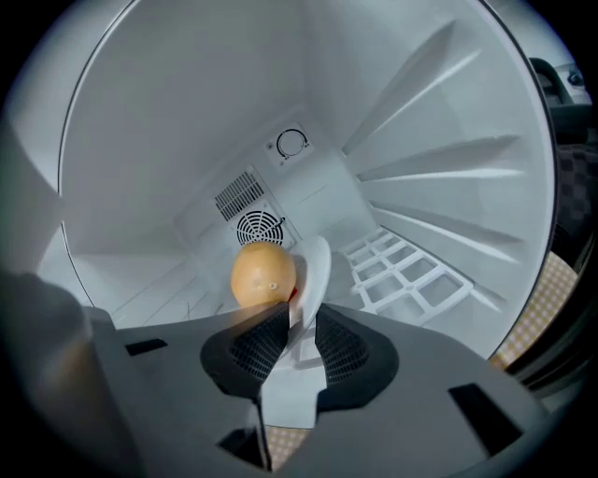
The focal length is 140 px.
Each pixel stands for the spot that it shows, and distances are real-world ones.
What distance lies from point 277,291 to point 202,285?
0.802ft

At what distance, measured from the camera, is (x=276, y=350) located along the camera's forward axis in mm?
87

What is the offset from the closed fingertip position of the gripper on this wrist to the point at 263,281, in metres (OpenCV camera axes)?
(-0.024, -0.016, 0.006)

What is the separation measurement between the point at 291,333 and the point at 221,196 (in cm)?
22.5

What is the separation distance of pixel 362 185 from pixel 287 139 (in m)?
0.12

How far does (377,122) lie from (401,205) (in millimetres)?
76

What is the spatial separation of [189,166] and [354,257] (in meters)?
0.25

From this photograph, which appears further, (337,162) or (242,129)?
(337,162)

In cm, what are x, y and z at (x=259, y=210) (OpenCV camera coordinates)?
(-6.4, -4.1, 21.5)

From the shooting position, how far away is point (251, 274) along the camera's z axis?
115mm

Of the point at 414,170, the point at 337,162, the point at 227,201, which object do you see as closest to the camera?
the point at 414,170

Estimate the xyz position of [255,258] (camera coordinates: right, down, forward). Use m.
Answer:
(-0.038, 0.019, 0.118)

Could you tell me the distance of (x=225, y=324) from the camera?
0.209 ft

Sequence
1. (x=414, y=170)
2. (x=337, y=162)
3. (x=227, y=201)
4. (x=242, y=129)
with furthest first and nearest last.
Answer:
(x=227, y=201)
(x=337, y=162)
(x=242, y=129)
(x=414, y=170)

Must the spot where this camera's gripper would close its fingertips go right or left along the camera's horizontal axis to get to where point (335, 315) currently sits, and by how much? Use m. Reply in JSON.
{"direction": "right", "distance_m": 0.030}

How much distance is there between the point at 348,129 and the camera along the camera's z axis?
11.8 centimetres

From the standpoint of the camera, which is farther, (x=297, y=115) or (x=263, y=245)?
(x=297, y=115)

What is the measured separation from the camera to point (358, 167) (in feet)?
0.51

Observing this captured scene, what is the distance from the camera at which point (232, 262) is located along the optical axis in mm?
256

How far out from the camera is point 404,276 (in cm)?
10.2

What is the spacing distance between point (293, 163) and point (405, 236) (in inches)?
6.86

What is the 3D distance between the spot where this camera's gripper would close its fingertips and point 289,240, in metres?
0.13

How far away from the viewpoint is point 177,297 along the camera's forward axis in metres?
0.20

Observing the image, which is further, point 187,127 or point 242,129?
point 242,129

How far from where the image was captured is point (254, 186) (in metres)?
0.21

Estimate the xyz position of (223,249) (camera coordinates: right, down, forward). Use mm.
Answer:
(-145, 25, 250)

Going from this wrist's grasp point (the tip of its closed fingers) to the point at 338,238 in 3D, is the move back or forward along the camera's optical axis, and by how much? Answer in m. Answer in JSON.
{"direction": "forward", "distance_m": 0.119}
